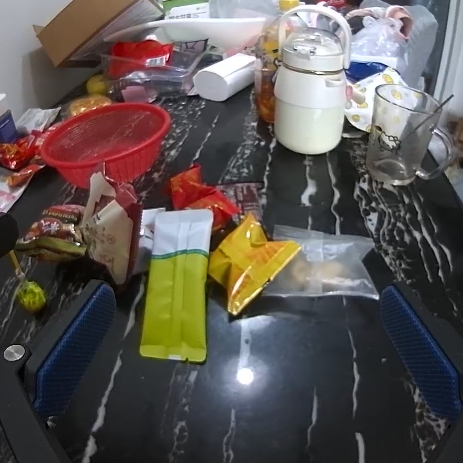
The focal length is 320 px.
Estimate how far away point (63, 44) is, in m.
0.507
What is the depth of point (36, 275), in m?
0.267
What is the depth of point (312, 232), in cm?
27.7
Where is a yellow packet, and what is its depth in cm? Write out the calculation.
Location: (250, 256)
Edge pixels: (223, 240), (268, 283)
Apparent size = √((268 - 223)² + (283 - 240)²) = 62 px
Real size ≈ 5.1 cm
Distance = focal length × real size / apparent size = 320 × 5.1 / 62 = 26.3 cm
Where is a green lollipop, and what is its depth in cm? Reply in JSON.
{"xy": [30, 295], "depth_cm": 22.3}
